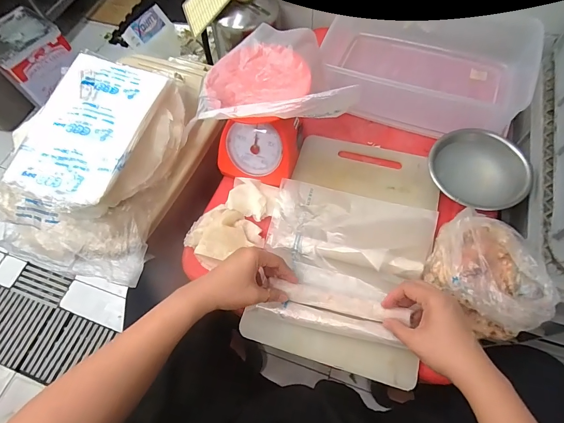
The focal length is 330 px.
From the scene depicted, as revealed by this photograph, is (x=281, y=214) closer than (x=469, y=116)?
Yes

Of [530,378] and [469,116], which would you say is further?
[469,116]

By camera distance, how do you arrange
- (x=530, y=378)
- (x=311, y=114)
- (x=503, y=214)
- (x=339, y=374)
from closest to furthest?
(x=311, y=114) < (x=530, y=378) < (x=503, y=214) < (x=339, y=374)

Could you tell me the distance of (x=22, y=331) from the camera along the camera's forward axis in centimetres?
113.4

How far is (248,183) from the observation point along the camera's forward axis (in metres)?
0.587

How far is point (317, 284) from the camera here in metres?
0.510

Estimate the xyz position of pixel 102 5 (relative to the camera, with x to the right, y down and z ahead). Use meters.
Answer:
(-1.034, -1.186, 1.895)

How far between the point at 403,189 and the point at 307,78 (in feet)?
0.840

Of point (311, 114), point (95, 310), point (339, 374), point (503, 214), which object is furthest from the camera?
point (95, 310)

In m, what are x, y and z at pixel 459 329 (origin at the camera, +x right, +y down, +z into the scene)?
(0.200, 0.133, 0.370)

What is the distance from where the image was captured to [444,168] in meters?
0.574

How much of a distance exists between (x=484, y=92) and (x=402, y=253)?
435 millimetres

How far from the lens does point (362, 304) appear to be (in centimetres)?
47.2

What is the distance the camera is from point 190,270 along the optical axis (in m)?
0.558

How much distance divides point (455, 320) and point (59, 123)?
25.30 inches

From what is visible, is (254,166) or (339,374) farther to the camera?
(339,374)

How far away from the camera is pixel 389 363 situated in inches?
18.30

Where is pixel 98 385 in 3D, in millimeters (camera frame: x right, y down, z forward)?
(-187, 177, 334)

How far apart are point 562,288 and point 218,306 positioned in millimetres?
472

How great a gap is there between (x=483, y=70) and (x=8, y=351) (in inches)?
63.28

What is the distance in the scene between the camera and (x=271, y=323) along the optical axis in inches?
19.83

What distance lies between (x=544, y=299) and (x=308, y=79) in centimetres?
44.9

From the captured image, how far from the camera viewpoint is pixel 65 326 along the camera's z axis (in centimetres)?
110.4
